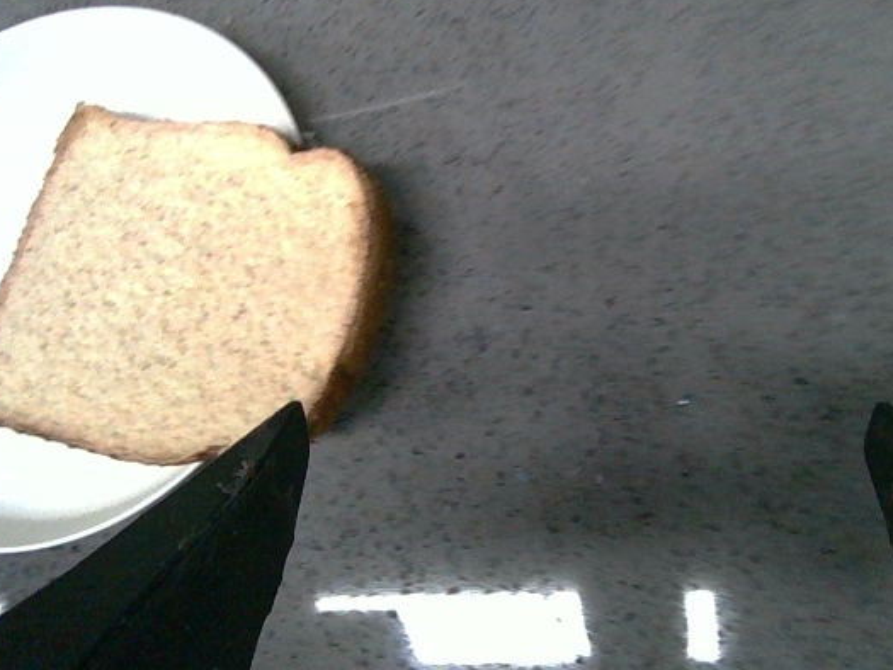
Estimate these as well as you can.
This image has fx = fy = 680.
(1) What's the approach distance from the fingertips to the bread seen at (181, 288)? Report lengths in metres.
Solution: Roughly 0.096 metres
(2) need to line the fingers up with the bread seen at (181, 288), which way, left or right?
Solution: Left
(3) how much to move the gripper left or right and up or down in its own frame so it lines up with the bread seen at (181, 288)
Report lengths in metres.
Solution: Left by 0.110 metres, down by 0.036 metres
